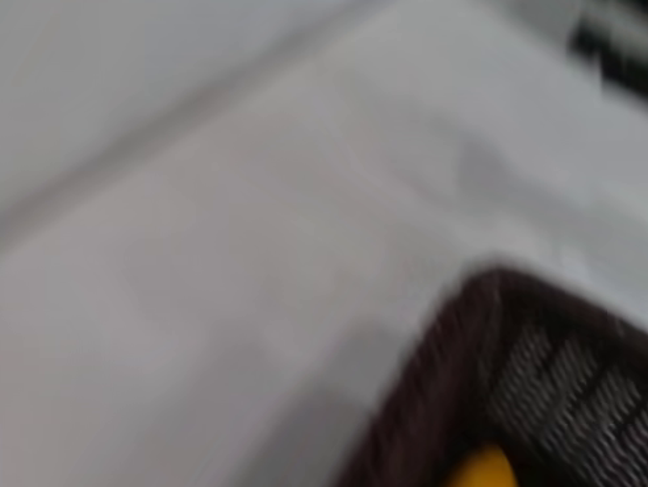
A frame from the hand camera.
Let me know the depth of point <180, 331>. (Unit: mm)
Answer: Roughly 485 millimetres.
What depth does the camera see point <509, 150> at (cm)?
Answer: That's 69.3 centimetres.
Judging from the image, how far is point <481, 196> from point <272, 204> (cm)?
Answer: That's roughly 17.7 centimetres.
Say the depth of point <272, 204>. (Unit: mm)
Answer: About 573 millimetres from the camera.
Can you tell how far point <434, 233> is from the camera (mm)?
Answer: About 599 millimetres from the camera.
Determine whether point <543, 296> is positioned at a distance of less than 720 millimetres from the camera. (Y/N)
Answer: Y
